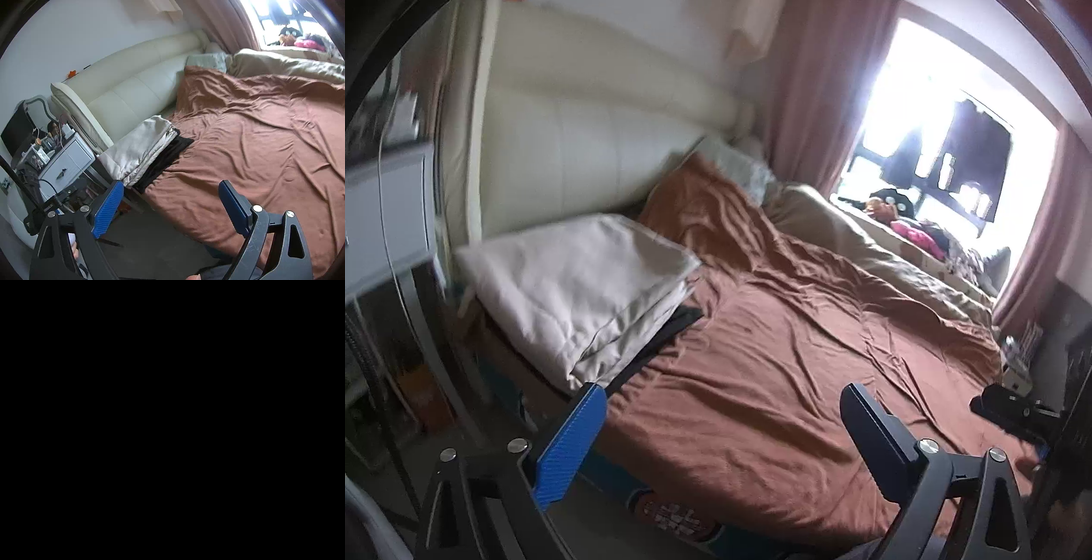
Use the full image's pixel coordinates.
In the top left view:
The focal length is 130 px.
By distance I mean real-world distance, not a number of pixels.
Next, the distance between the spot at pixel x=120, y=163 and the spot at pixel x=104, y=162.
Answer:
Around 10.0 cm
Estimate the real-world distance between the spot at pixel x=168, y=217 and the spot at pixel x=169, y=216.
Answer:
Around 0.5 cm
how about the spot at pixel x=168, y=217, is it farther than 89 cm from the camera
Answer:
No
